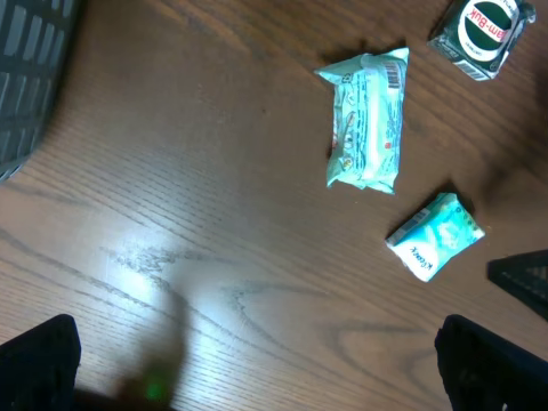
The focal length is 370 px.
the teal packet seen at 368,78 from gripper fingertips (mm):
263
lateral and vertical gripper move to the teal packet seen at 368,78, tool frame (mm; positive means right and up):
[91, 34]
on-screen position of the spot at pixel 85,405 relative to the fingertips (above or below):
below
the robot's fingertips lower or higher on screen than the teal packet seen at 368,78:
lower
